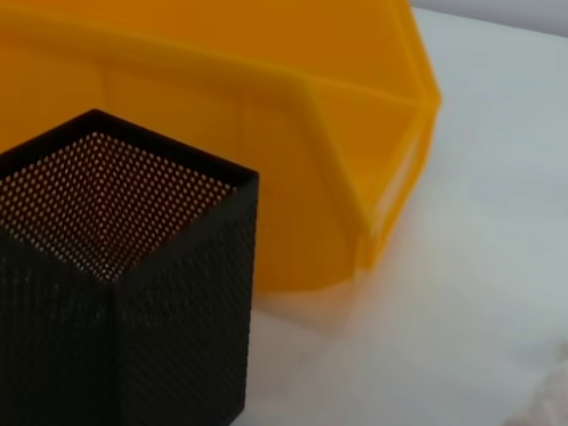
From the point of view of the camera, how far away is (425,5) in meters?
0.73

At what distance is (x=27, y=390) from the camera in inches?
10.01

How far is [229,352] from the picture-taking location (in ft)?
0.94

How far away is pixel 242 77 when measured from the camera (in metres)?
0.31

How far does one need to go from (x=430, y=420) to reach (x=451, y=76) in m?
0.34

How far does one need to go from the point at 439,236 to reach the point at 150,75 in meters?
0.18

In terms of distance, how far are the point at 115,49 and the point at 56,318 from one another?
5.29 inches

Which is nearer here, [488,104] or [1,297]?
[1,297]

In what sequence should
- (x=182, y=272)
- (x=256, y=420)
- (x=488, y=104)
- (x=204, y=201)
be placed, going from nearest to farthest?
(x=182, y=272), (x=204, y=201), (x=256, y=420), (x=488, y=104)

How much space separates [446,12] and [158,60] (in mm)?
466

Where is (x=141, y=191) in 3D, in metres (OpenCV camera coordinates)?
(-0.050, -0.008, 0.287)

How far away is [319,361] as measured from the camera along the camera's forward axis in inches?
13.52

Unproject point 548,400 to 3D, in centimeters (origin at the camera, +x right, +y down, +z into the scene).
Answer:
(9.7, 6.9, 29.7)

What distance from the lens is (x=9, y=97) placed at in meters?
0.36

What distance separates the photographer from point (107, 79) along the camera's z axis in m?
0.34

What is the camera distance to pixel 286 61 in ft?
1.44

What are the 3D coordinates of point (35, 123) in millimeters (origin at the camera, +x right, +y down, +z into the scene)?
(-111, -40, 364)

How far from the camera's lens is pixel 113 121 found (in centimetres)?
28.0

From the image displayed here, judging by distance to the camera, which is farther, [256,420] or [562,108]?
[562,108]

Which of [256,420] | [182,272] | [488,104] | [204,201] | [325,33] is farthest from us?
[488,104]

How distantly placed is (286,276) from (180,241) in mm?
136

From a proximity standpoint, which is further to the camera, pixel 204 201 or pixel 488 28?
pixel 488 28

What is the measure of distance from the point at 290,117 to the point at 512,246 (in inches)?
6.81
